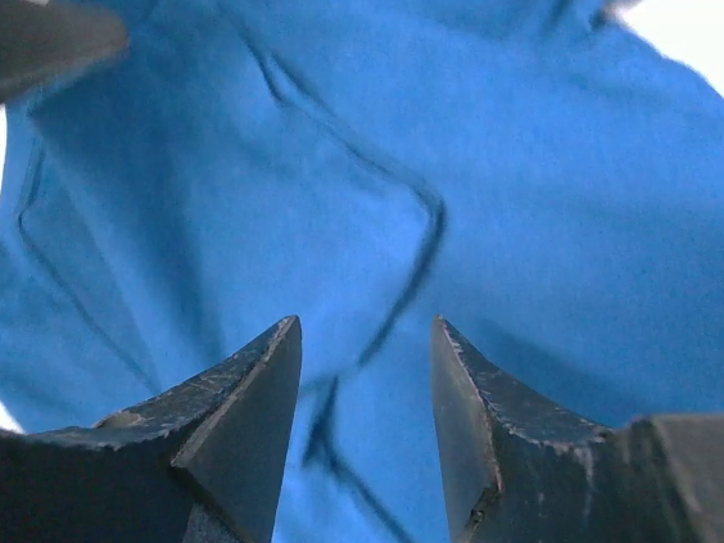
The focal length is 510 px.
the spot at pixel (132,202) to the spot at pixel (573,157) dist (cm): 19
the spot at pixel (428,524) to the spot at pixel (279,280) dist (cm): 11
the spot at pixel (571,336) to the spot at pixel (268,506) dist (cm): 11
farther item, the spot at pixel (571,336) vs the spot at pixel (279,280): spot at pixel (279,280)
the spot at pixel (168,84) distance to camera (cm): 23
